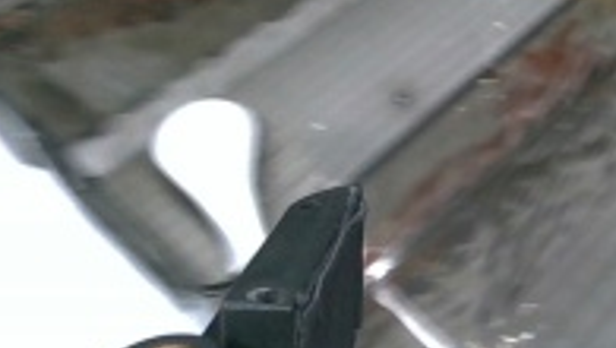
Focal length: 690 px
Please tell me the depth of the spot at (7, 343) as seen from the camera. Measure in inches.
10.8 inches
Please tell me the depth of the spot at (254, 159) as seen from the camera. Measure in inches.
11.6 inches
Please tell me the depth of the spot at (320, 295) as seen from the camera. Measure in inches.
2.9 inches
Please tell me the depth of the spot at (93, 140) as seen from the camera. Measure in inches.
13.3 inches
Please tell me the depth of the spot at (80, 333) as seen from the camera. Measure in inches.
10.6 inches
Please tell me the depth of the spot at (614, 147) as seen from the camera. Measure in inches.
9.7 inches
